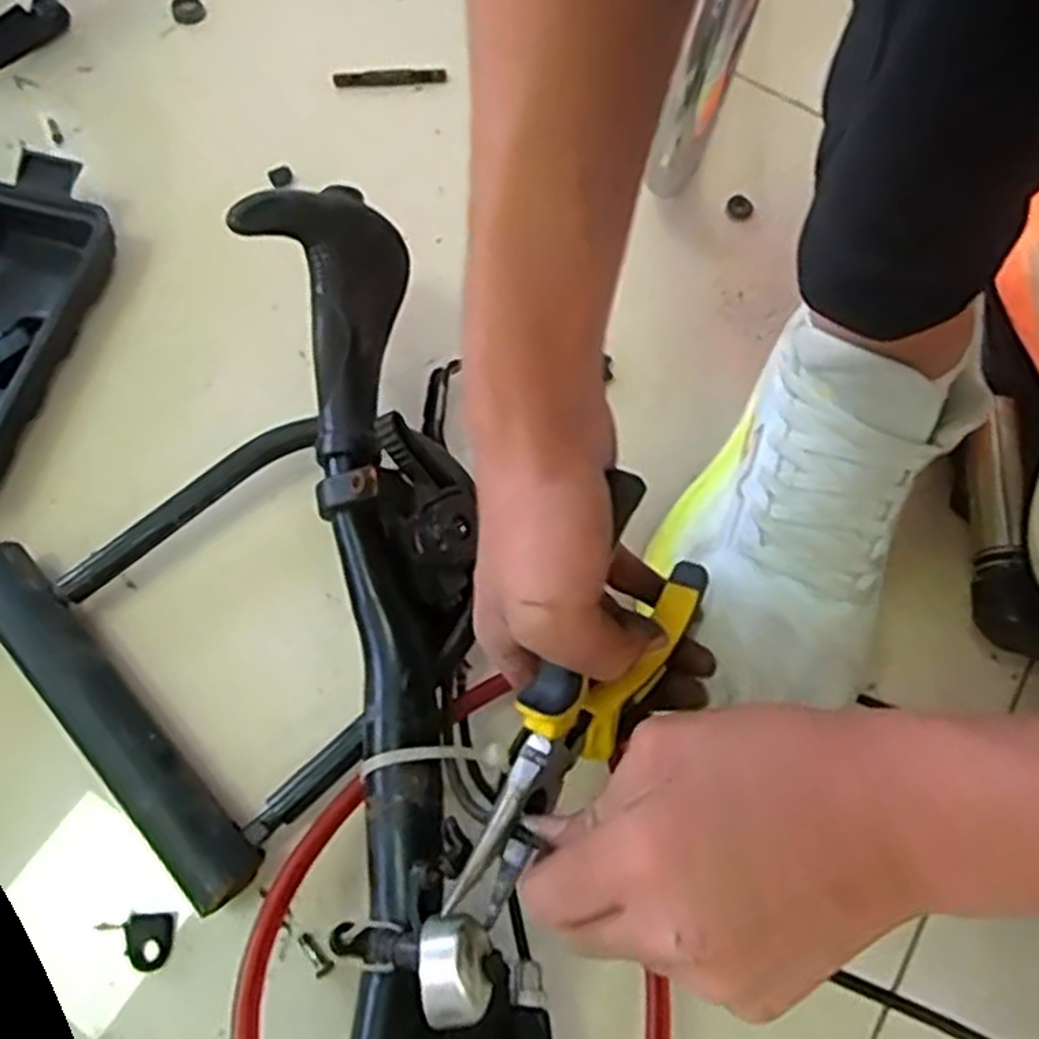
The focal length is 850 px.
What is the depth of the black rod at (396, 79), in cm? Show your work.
Opposite edges: (332, 80), (447, 76)
Actual size ~ 7.4 cm
Size in the image = sqrt((447 - 332)**2 + (80 - 76)**2) = 115 px
Distance = focal length * actual size / size in the image = 850 * 7.4 / 115 = 54.7 cm
